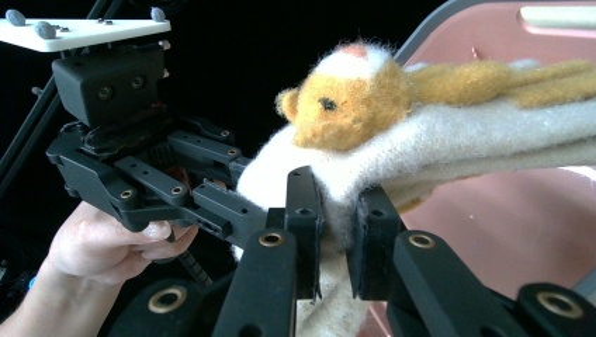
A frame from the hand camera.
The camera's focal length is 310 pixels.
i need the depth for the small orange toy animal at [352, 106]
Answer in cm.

9.7

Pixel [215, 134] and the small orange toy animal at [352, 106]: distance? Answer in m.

0.113

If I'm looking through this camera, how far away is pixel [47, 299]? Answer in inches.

8.6

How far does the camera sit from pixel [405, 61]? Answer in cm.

25.5

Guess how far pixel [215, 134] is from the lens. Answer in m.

0.187

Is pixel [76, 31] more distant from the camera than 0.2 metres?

Nope.

